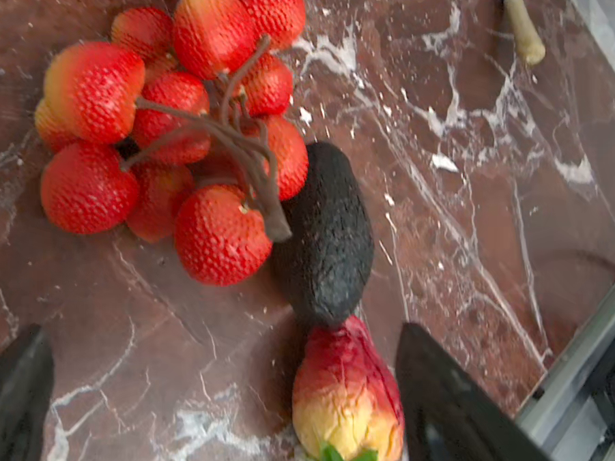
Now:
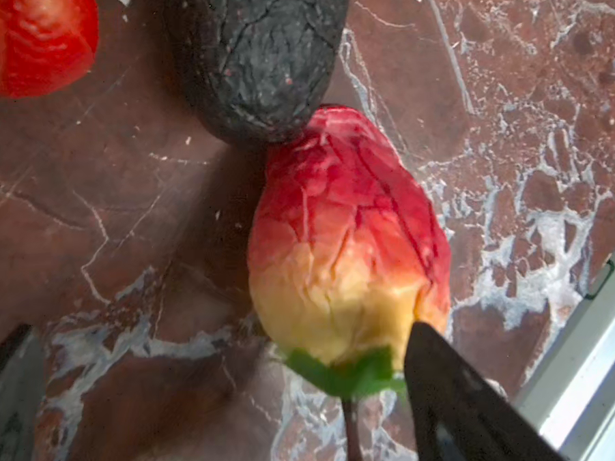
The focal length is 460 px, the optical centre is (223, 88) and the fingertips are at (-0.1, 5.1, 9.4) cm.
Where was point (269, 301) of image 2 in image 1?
[316, 415]
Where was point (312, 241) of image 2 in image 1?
[346, 384]
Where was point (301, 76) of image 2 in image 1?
[351, 296]
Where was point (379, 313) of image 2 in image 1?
[374, 432]
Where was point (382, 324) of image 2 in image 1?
[375, 439]
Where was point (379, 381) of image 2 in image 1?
out of view
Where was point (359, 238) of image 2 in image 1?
[368, 389]
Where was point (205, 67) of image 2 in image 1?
[311, 277]
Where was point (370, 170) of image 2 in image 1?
[369, 356]
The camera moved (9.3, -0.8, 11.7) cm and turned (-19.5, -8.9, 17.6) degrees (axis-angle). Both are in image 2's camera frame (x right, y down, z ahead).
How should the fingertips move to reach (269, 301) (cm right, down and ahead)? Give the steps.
In image 1: (316, 415)
Lens distortion: small
With the camera's turn undone = (316, 415) rotated by (19.5, 8.9, -17.6) degrees = (438, 185)
Shift in x = 438 − 269 = 169 px
Pixels from centre = 438 − 223 = 215 px
Depth = (focal length × move right − pixels from centre × move ahead) / shift = (460 × 9.3 − 215 × 11.7) / 169 = (4278 − 2515.5) / 169 = 1762.5 / 169 = 10.4 cm
Right of the camera ≈ 1.0 cm
Down from the camera ≈ 4.5 cm
From the fingertips = (right, down, depth) − fingertips = (1.0, 4.5, 10.4) − (-0.1, 5.1, 9.4) = (1.1, -0.6, 1.0) cm
Between the fingers? maybe
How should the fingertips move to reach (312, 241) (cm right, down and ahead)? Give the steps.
In image 1: (346, 384)
Lens distortion: small
With the camera's turn undone = (346, 384) rotated by (19.5, 8.9, -17.6) degrees = (462, 154)
Shift in x = 462 − 312 = 150 px
Pixels from centre = 462 − 223 = 239 px
Depth = (focal length × move right − pixels from centre × move ahead) / shift = (460 × 9.3 − 239 × 11.7) / 150 = (4278 − 2796.3) / 150 = 1481.7 / 150 = 9.9 cm
Right of the camera ≈ 1.9 cm
Down from the camera ≈ 3.1 cm
From the fingertips = (right, down, depth) − fingertips = (1.9, 3.1, 9.9) − (-0.1, 5.1, 9.4) = (2.0, -2.0, 0.5) cm
Between the fingers? maybe
